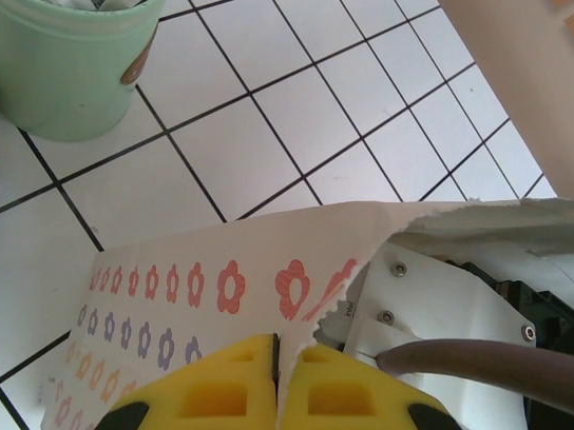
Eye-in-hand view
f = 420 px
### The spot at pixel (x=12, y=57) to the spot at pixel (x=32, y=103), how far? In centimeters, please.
Around 4.7 cm.

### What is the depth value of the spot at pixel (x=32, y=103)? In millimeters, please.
Around 267 mm.

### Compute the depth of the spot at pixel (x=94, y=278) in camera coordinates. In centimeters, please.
Around 28.6 cm.

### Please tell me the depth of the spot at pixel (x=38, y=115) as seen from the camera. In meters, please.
Around 0.280 m.

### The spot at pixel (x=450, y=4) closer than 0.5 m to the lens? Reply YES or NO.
NO.

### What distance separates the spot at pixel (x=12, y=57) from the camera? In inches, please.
Around 8.9 in.

